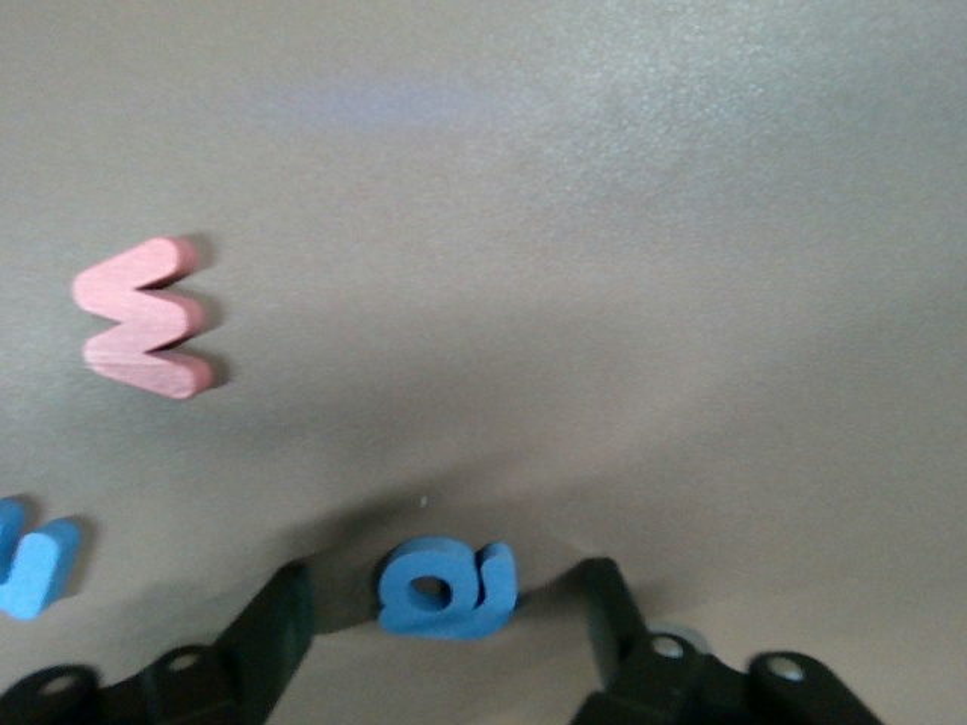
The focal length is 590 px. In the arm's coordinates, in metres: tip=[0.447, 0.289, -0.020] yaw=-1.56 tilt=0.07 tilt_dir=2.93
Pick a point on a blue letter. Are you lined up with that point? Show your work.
Blue letter: at (447, 588)
Where the gripper would land: (448, 577)
Offset right in the picture ≈ 0.001 m
Offset up in the picture ≈ 0.007 m
Picture right, in the arm's axes = (cos(yaw), sin(yaw)) = (cos(-1.56), sin(-1.56)) = (0.011, -1.000)
Picture up, in the arm's axes = (-sin(yaw), cos(yaw)) = (1.000, 0.011)
Move = offset right × picture right + offset up × picture up = 0.001 × (0.011, -1.000) + 0.007 × (1.000, 0.011) = (0.007, -0.001) m
Goal = tip + move = (0.447, 0.289) + (0.007, -0.001) = (0.454, 0.288) m
Length of the move = √(0.007² + (-0.001)²) = 0.007 m
Lined up (within 0.02 m)? 0.007 < 0.02, so yes
